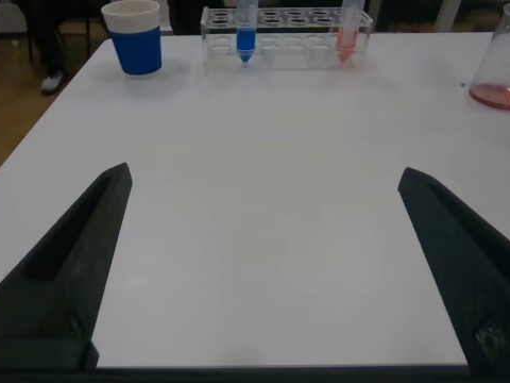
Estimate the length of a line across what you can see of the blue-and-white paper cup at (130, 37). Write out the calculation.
True span ≈ 6.3 cm
Endpoints: (111, 38), (159, 37)
Span in the image = √((159 − 111)² + (38 − 37)²) = 48 px
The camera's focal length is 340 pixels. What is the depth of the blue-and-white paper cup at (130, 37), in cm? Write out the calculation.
Depth = focal length × true span / span in the image = 340 × 6.3 / 48 = 44.6 cm
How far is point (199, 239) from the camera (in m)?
0.284
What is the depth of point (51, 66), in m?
2.018
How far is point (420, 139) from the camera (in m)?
0.381
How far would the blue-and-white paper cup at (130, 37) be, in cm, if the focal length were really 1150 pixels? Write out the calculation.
Depth = focal length × true span / span in the image = 1150 × 6.3 / 48 = 150.9 cm
